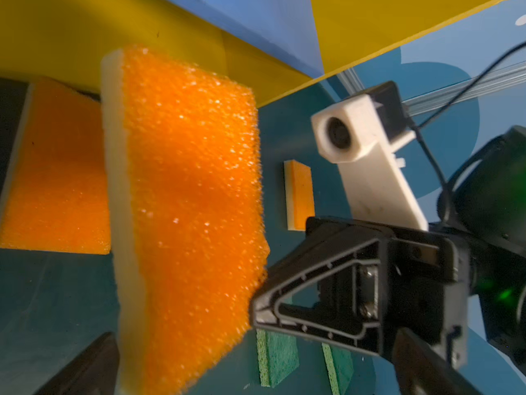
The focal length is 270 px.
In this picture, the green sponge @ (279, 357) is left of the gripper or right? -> right
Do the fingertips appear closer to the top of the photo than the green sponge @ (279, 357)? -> yes
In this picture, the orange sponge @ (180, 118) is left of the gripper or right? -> left
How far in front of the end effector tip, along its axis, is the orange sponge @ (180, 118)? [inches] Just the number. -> 1.9
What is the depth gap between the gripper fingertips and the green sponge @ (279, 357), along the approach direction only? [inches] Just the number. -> 6.9
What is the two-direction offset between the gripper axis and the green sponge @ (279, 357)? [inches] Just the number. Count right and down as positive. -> (1.4, 10.8)
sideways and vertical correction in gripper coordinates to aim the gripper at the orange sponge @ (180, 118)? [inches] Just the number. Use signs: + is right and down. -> (-1.1, -2.4)
